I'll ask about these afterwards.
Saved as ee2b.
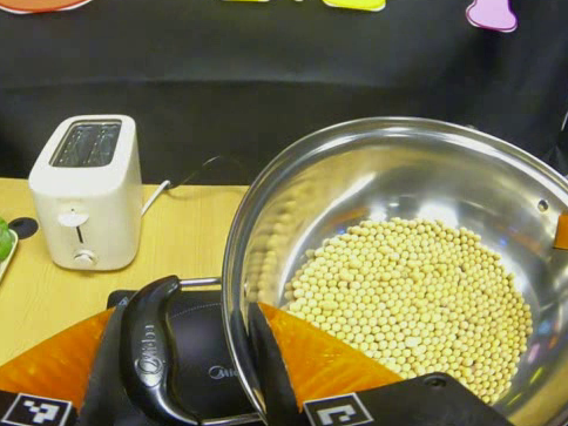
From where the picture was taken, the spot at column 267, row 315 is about 14cm away.
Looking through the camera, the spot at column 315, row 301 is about 22cm away.
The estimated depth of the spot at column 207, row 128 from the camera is 70cm.
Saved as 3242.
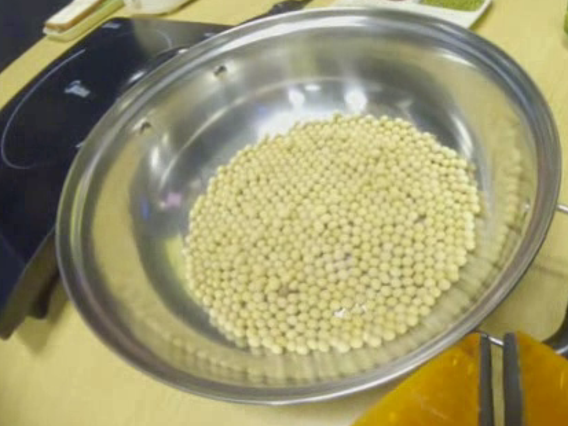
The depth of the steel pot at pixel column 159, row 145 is 31cm.
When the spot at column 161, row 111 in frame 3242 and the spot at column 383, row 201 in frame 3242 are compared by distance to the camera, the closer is the spot at column 383, row 201 in frame 3242.
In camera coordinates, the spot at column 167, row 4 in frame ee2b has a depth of 52cm.
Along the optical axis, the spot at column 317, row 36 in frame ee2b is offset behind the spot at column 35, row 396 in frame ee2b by 57cm.
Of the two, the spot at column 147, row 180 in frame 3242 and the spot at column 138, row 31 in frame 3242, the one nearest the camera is the spot at column 147, row 180 in frame 3242.
